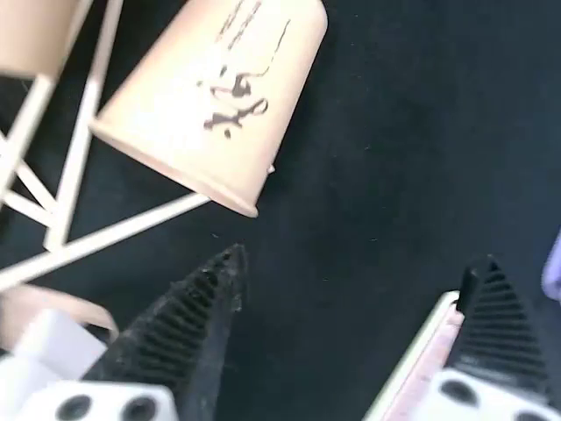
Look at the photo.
The surface at column 269, row 189 sits 22.2 centimetres from the camera.
The surface at column 388, row 314 has a depth from the camera of 26.5 centimetres.
Measured from the camera, the surface at column 31, row 296 is 19.2 centimetres away.
Looking through the camera, the surface at column 226, row 239 is about 21.9 centimetres away.
The surface at column 309, row 281 lies at roughly 24.6 centimetres from the camera.
The distance from the camera to the surface at column 117, row 274 is 20.5 centimetres.
